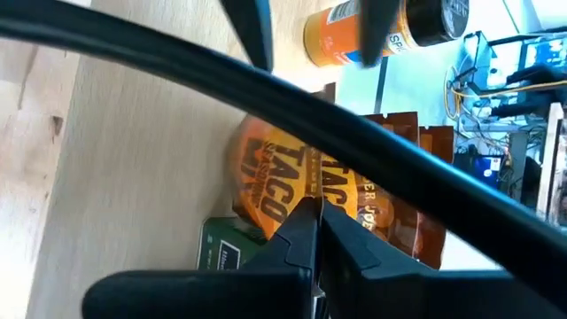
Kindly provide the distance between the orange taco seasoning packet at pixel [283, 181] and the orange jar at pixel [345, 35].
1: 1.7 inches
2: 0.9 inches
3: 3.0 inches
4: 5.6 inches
4: 5.6 inches
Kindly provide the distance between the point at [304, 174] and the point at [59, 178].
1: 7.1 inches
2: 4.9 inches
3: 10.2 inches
2: 4.9 inches
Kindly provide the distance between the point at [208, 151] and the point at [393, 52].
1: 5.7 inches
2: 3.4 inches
1: 5.7 inches
